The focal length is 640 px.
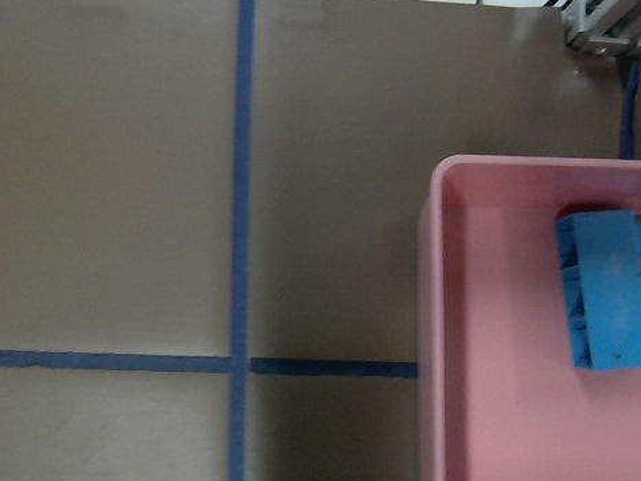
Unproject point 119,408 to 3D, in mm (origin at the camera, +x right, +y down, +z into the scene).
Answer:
(-123, 103, 398)

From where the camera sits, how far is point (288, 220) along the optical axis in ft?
1.33

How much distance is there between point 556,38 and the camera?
1.345 feet

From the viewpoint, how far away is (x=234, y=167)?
16.05 inches

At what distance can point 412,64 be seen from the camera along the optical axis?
0.41 meters

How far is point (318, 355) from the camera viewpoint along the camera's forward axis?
399 mm

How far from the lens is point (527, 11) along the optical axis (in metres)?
0.41

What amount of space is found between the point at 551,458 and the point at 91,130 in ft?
1.16

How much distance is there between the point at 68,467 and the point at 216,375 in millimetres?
105

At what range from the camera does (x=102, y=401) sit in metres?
0.40

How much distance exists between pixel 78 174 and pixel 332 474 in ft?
0.80

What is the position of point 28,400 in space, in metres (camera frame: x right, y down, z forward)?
(-0.177, 0.097, 0.399)

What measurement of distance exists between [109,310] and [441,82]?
0.25m

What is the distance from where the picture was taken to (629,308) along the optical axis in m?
0.36

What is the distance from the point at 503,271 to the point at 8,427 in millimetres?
319

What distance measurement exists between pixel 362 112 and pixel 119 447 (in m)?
0.26

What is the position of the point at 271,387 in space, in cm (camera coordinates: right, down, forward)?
(-3.0, 9.2, 39.8)

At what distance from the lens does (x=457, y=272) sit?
39.7 cm
